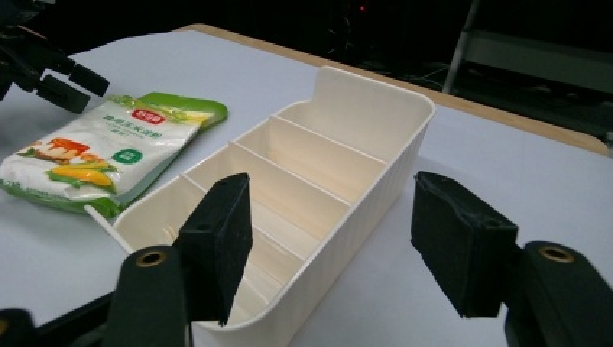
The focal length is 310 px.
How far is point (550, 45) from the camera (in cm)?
136.8
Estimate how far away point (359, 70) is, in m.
0.546
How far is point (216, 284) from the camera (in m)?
0.070
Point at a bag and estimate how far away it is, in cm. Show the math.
Location: (109, 148)
Edge pixels: (34, 202), (210, 99)
Span in the image = √((210 − 34)² + (202 − 99)²) = 204 px
Real span ≈ 21.1 cm
Distance = focal length × real span ÷ span in the image = 310 × 21.1 ÷ 204 = 32.1 cm
